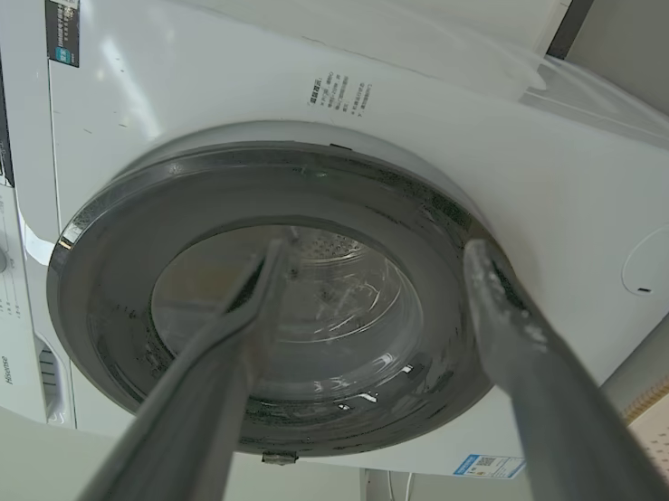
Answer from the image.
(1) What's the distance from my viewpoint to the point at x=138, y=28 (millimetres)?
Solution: 344 millimetres
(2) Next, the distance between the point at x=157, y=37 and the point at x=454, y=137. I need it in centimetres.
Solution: 25.8 centimetres
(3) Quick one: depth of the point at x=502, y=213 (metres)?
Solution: 0.447 metres
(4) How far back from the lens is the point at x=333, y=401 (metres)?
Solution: 0.625 metres
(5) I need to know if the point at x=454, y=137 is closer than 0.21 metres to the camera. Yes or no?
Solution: No
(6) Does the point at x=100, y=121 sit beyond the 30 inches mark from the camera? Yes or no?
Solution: No
